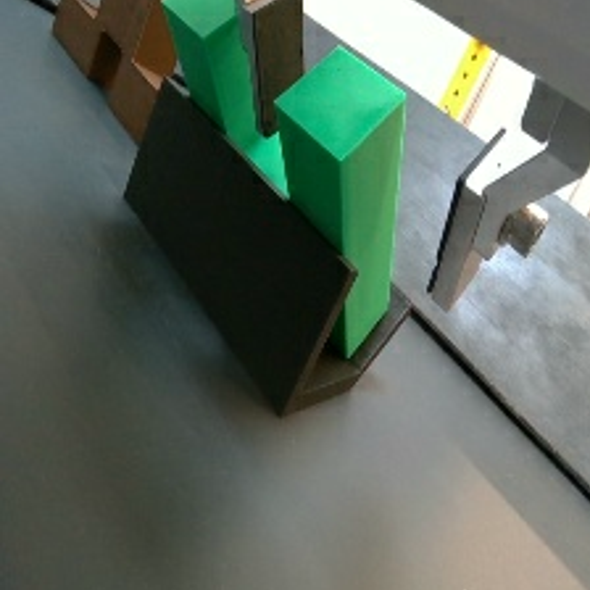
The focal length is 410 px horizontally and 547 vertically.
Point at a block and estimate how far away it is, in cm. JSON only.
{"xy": [343, 125], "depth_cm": 12.4}
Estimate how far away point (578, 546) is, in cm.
22.4
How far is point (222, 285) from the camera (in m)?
0.166
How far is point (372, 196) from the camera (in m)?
0.141
